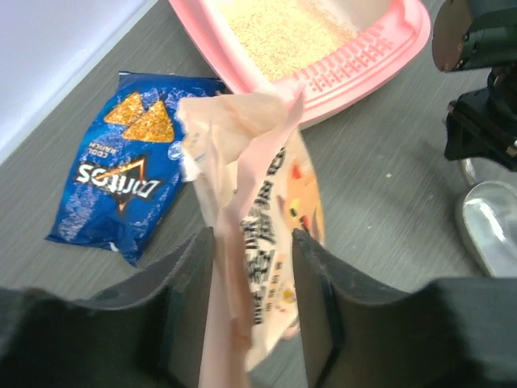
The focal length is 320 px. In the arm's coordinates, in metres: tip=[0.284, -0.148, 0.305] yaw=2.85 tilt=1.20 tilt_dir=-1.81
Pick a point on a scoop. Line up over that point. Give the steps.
Scoop: pixel (487, 209)
Where the gripper would land: (282, 277)
Gap right in the image ≈ 0.275 m
Gap up in the image ≈ 0.083 m
Image right, in the arm's axes = (cos(yaw), sin(yaw)) = (cos(2.85), sin(2.85)) = (-0.958, 0.287)
Image up, in the arm's axes = (-sin(yaw), cos(yaw)) = (-0.287, -0.958)
Move = gap right * image right + gap up * image up = 0.275 * (-0.958, 0.287) + 0.083 * (-0.287, -0.958) = (-0.287, -0.001) m
Goal = tip + move = (0.284, -0.148) + (-0.287, -0.001) = (-0.003, -0.149) m
Length of the move = sqrt((-0.287)^2 + (-0.001)^2) = 0.287 m
Lined up to begin with (within 0.02 m)? 0.287 >= 0.02, so no
